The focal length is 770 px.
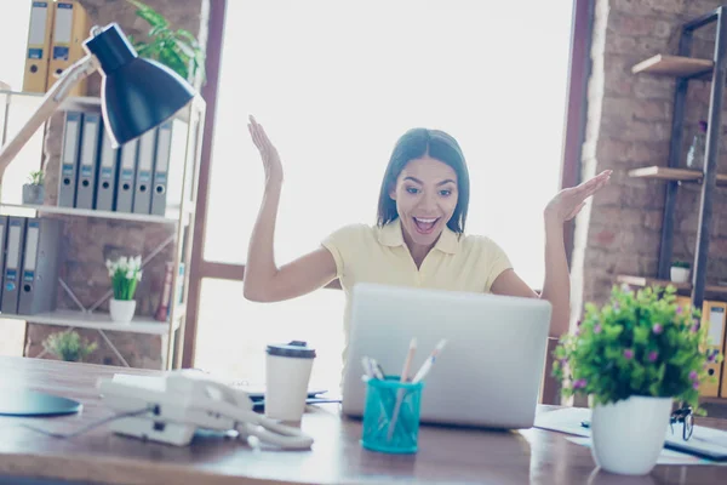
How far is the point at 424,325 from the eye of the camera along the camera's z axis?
1.24 metres

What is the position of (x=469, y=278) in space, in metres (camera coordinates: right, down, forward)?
(0.28, 0.09, 2.00)

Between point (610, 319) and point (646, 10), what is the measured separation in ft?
7.83

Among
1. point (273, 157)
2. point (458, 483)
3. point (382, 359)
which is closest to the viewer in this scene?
point (458, 483)

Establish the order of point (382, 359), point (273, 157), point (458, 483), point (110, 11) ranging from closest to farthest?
point (458, 483) → point (382, 359) → point (273, 157) → point (110, 11)

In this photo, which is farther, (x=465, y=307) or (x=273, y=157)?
(x=273, y=157)

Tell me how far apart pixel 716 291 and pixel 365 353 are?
7.12 ft

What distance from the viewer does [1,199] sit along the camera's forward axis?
10.3 ft

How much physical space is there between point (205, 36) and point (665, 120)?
1.90 metres

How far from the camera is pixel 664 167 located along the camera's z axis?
2.91 m

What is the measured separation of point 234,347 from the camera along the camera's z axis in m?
3.25

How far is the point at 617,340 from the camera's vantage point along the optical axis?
1.08m

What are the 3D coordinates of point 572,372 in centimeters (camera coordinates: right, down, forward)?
(31, 19, 114)

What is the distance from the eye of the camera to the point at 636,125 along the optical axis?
3104 millimetres

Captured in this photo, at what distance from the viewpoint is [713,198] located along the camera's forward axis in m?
2.93

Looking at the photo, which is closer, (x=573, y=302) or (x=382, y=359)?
(x=382, y=359)

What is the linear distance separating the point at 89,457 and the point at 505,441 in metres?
0.65

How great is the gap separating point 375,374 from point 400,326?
12cm

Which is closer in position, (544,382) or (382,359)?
(382,359)

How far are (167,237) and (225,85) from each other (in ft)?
2.28

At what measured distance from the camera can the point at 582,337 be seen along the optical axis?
1.12 m

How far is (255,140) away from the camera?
1714mm

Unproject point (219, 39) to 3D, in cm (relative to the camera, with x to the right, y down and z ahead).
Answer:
(-60, -85, 321)
